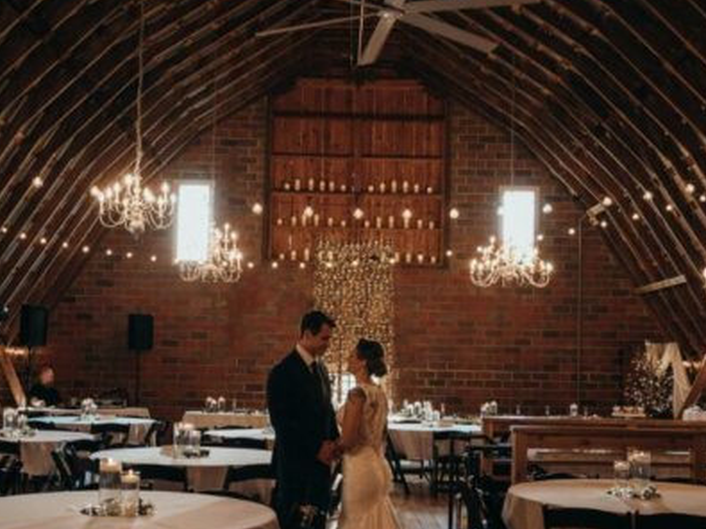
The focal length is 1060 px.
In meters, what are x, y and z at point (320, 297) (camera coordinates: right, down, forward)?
(-0.50, 0.52, 16.34)

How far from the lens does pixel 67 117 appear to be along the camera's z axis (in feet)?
40.1

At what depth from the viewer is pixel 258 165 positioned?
16690mm

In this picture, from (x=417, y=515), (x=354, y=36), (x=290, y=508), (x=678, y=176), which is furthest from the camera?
(x=354, y=36)

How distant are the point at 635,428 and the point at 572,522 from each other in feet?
9.30

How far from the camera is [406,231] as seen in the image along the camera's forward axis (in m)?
16.6

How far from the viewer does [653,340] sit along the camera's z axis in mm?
16502

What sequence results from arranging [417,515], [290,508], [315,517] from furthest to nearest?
1. [417,515]
2. [290,508]
3. [315,517]

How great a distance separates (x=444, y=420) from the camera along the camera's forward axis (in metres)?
13.1

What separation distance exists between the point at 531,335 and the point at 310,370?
1115 cm

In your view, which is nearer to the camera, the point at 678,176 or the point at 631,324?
the point at 678,176

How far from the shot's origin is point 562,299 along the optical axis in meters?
16.6

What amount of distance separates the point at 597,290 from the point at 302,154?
5.09 meters

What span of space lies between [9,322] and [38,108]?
512 centimetres

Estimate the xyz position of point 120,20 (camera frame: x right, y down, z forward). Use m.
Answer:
(-2.47, -2.58, 11.41)

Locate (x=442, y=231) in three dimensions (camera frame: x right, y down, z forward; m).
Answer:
(1.40, -0.51, 16.63)

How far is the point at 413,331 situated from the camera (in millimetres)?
16367

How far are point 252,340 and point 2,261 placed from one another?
4197 mm

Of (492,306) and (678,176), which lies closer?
(678,176)

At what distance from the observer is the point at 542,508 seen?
17.8ft

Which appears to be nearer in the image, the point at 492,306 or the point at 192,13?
the point at 192,13

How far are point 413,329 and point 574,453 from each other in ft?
21.4

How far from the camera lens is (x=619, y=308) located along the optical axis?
16609mm
